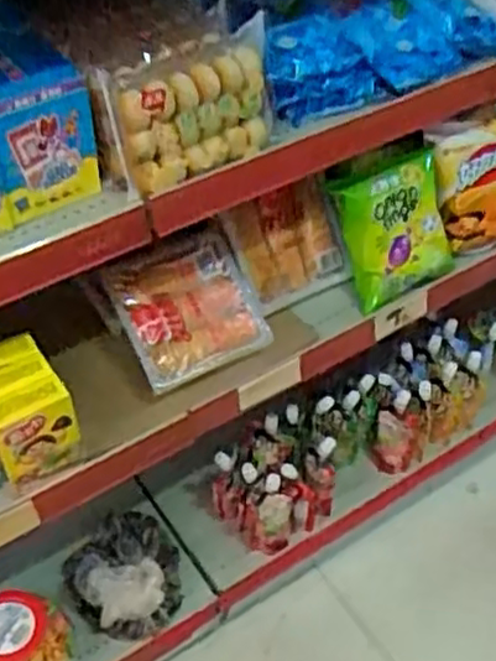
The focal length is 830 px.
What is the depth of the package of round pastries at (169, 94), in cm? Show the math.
Opposite edges: (99, 140), (265, 85)
Physical size ≈ 17.4 cm
Apparent size = √((265 − 99)² + (140 − 85)²) = 175 px
Distance = focal length × physical size / apparent size = 830 × 17.4 / 175 = 82.5 cm
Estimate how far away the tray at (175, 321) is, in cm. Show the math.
Opposite edges: (160, 245), (215, 368)
Physical size ≈ 16.5 cm
Apparent size = √((215 − 160)² + (368 − 245)²) = 135 px
Distance = focal length × physical size / apparent size = 830 × 16.5 / 135 = 101.4 cm
